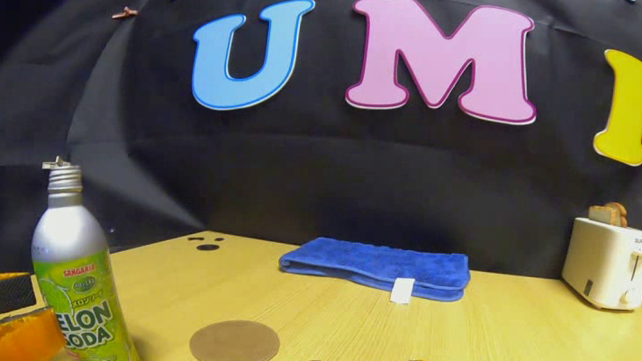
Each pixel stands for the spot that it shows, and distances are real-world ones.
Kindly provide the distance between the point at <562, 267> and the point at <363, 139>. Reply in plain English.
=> Straight-line distance, the point at <562, 267> to the point at <363, 139>: 57.9 centimetres.
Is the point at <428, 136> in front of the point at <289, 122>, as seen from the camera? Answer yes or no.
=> Yes.
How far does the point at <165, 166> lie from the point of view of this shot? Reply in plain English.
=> From where the picture was taken, the point at <165, 166> is about 77.9 centimetres away.
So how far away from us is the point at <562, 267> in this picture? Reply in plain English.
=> The point at <562, 267> lies at roughly 47.2 centimetres from the camera.
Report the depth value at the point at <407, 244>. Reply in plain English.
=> Relative to the camera, the point at <407, 244> sits at a depth of 60.9 centimetres.
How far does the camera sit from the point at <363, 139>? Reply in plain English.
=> From the viewpoint of this photo, the point at <363, 139> is 59.0 centimetres away.
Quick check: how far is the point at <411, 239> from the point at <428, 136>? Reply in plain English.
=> The vector from the point at <411, 239> to the point at <428, 136> has a length of 26.1 centimetres.
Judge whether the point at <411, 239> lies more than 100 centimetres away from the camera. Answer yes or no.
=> No.
